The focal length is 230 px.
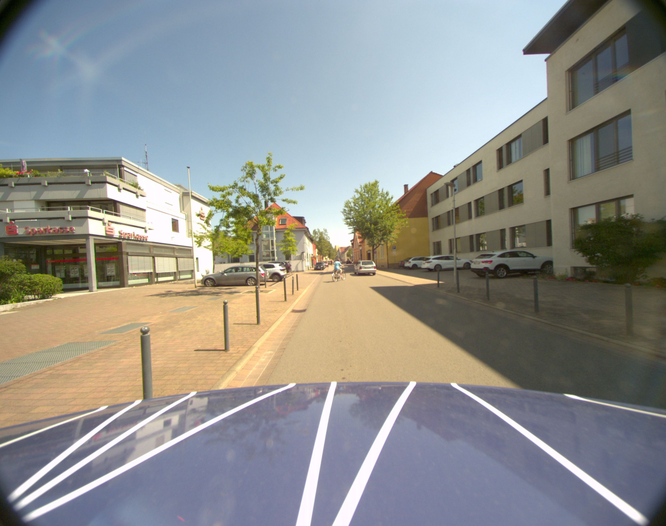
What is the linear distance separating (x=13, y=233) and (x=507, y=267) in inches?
1112

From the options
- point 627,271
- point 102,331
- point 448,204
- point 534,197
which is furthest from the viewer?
point 448,204

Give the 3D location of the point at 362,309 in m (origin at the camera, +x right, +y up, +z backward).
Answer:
(0.94, -1.49, -7.91)

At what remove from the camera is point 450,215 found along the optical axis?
90.3ft

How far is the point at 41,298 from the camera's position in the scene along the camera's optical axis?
37.6ft

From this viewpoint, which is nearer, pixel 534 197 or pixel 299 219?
pixel 534 197

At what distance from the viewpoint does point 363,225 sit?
28.3 m

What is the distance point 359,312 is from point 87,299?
47.1ft

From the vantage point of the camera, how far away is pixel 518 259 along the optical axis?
42.8ft

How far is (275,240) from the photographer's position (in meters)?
38.2

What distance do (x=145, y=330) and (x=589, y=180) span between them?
57.8 ft

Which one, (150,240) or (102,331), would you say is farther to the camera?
(150,240)

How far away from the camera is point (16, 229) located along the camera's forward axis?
13.5m

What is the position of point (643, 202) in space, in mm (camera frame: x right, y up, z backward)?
(11337, 2316, -8583)

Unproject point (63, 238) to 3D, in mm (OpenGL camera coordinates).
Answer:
(-15907, 1562, -13759)

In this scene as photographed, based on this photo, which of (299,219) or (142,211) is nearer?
(142,211)

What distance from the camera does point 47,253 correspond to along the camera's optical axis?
15930 millimetres

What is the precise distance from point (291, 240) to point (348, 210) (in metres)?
8.73

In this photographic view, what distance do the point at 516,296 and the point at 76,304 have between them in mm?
19036

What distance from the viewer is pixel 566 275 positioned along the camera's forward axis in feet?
37.7

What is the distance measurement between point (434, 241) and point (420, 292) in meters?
22.9

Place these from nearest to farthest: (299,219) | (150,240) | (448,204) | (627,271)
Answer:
(627,271), (150,240), (448,204), (299,219)

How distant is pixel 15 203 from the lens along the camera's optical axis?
50.3ft
